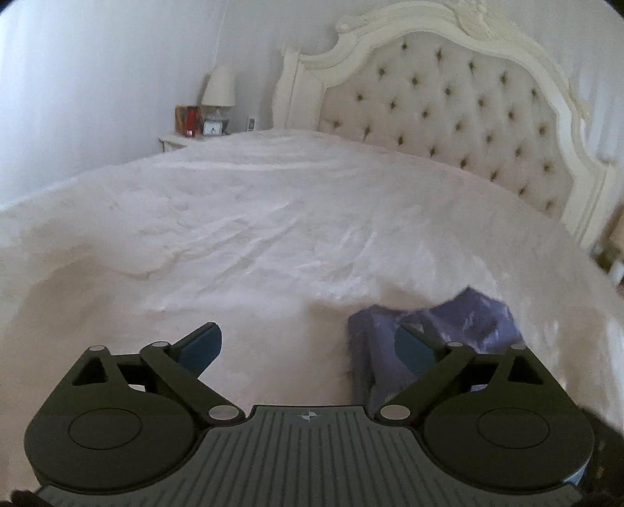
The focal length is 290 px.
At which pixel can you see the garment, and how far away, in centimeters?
(460, 328), 30.3 centimeters

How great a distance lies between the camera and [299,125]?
135.2cm

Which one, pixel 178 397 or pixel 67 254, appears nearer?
pixel 178 397

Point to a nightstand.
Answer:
(176,140)

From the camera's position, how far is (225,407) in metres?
0.062

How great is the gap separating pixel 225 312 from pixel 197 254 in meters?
0.119

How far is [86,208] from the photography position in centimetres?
39.0

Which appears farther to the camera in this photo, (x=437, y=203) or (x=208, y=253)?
(x=437, y=203)

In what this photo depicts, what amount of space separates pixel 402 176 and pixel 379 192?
0.642 feet

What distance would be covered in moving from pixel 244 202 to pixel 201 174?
0.574ft

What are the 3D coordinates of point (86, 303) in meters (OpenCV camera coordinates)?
(-0.265, 0.048, 0.265)

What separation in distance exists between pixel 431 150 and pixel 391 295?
0.978 m

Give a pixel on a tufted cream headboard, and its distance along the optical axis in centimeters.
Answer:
(449,101), 97.5 centimeters

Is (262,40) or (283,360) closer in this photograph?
(283,360)

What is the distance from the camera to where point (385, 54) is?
1.009m

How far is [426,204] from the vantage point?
0.736 m

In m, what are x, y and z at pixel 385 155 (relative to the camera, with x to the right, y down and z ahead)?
(0.284, -0.405, 1.014)

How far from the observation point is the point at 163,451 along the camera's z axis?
44 mm

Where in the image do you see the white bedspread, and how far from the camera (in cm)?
[273,234], 47.6 cm

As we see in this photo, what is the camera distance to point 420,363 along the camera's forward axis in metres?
0.104

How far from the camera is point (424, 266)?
18.59 inches

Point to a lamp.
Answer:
[218, 88]
